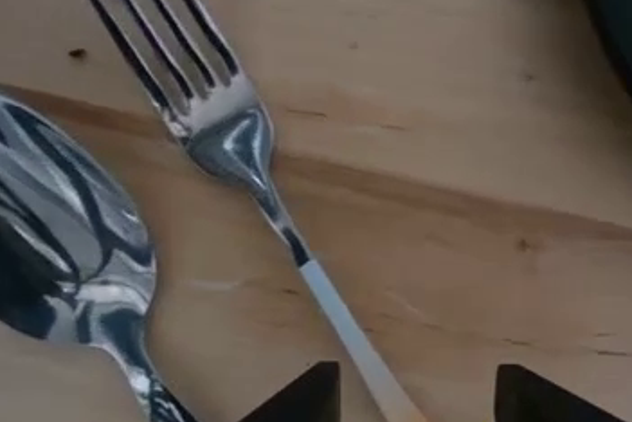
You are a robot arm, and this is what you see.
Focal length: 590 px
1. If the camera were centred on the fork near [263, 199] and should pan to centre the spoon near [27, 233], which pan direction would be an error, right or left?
right
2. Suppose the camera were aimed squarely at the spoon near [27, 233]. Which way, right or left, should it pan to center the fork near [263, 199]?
right
